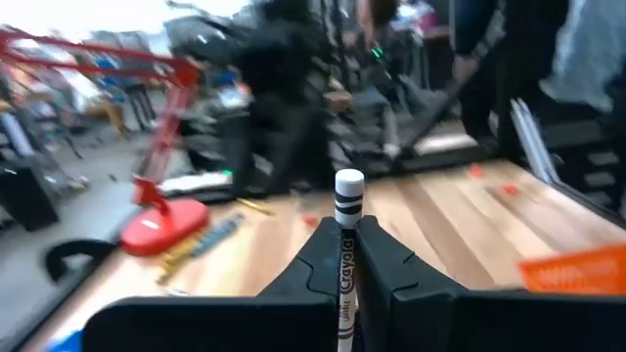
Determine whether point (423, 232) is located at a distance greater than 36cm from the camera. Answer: yep
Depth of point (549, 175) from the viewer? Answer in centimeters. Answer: around 51.4cm
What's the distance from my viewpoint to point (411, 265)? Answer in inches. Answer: around 2.8in
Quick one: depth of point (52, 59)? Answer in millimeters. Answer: around 421mm
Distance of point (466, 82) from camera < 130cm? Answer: yep
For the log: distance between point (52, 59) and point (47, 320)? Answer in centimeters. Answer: around 34.4cm
